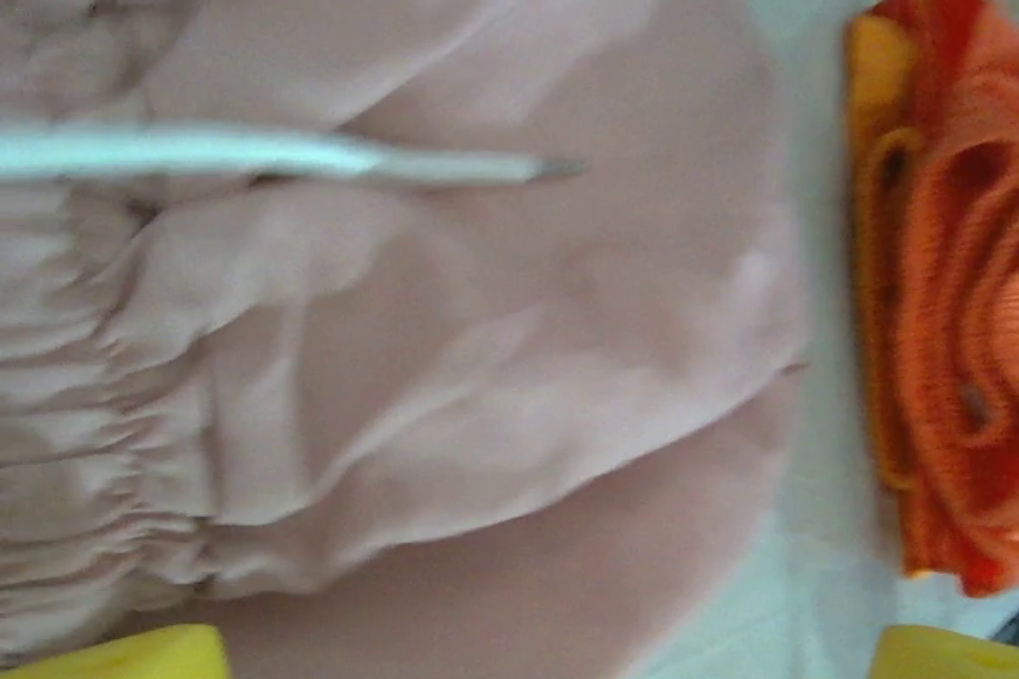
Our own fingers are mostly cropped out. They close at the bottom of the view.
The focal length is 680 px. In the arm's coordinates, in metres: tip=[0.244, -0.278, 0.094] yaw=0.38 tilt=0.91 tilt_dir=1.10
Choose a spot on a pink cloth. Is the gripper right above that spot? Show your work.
Pink cloth: pixel (209, 360)
Where the gripper would land: (332, 602)
Offset right in the picture ≈ -0.025 m
Offset up in the picture ≈ 0.048 m
Picture right, in the arm's axes = (cos(yaw), sin(yaw)) = (cos(0.38), sin(0.38)) = (0.929, 0.371)
Picture up, in the arm's axes = (-sin(yaw), cos(yaw)) = (-0.371, 0.929)
Move = offset right * picture right + offset up * picture up = -0.025 * (0.929, 0.371) + 0.048 * (-0.371, 0.929) = (-0.041, 0.035) m
Goal = tip + move = (0.244, -0.278) + (-0.041, 0.035) = (0.203, -0.243) m
Length of the move = sqrt((-0.041)^2 + 0.035^2) = 0.054 m
Lined up (within 0.02 m)? 0.054 >= 0.02, so no
